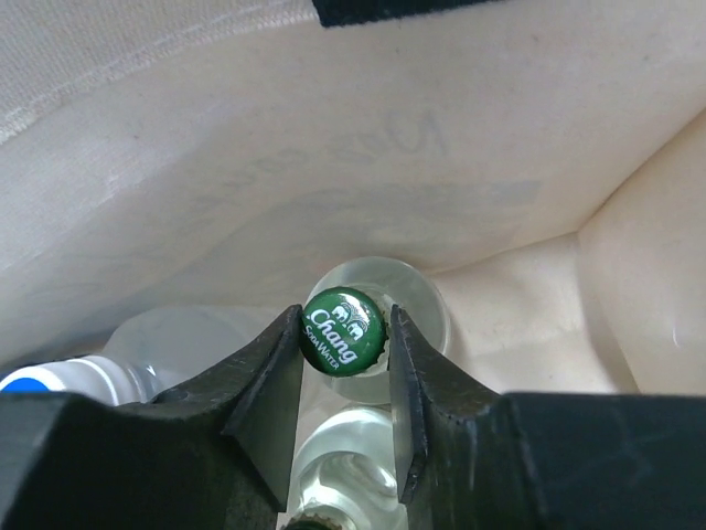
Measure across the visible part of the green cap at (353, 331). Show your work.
Real span: about 2.4 cm
Opposite edges: (302, 331), (385, 331)
Span in the image = 385 - 302 = 83 px
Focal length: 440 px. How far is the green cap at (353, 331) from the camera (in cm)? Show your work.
Depth = focal length * real span / span in the image = 440 * 2.4 / 83 = 12.7 cm
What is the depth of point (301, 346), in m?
0.115
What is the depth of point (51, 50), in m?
0.071
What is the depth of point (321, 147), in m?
0.116
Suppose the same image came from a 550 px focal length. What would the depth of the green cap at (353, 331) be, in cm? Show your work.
Depth = focal length * real span / span in the image = 550 * 2.4 / 83 = 15.9 cm
